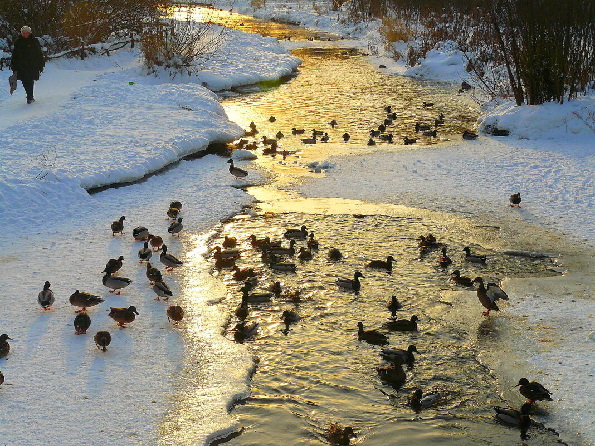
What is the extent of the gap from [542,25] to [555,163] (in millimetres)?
5666

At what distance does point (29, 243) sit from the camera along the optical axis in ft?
32.8

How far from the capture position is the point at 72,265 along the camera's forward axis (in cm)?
931

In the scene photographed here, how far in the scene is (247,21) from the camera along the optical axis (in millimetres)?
62938

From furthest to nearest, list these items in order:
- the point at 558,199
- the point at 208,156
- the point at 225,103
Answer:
the point at 225,103, the point at 208,156, the point at 558,199

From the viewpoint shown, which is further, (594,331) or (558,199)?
(558,199)

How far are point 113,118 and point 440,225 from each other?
34.8 feet

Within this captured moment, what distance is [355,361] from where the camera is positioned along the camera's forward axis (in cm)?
718

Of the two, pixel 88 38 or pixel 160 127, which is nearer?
pixel 160 127

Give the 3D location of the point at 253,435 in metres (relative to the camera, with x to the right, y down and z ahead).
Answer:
(-0.46, 2.20, 5.91)

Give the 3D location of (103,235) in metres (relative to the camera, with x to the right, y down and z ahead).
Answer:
(-3.61, 0.24, 10.62)

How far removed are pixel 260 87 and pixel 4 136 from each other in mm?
15306

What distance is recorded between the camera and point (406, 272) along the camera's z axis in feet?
31.4

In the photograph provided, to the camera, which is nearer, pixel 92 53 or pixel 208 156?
pixel 208 156

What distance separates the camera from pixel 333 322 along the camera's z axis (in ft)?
26.6

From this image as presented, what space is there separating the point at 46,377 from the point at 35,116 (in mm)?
11575

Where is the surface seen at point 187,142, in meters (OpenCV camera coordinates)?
(-3.06, -2.24, 15.88)

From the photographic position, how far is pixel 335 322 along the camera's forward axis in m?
8.09

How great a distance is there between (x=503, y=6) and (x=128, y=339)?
76.5ft

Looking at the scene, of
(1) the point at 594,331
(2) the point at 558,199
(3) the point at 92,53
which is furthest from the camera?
(3) the point at 92,53

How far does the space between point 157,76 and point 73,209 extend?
49.2 ft

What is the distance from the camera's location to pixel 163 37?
2612cm

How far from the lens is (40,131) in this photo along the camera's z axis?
587 inches
